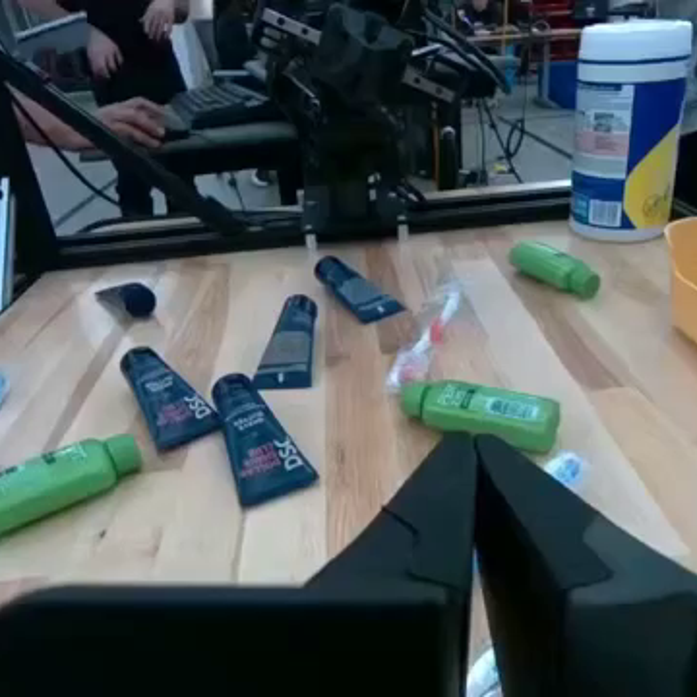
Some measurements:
Give the depth of the green bottle at (14, 496) relative to the camera. (in metres)

I'd say 0.339 m.

I need to point straight at the green bottle at (14, 496). How much left/right, how much up/down (metres)?

Needs 0.227 m left and 0.136 m down to point at the green bottle at (14, 496).

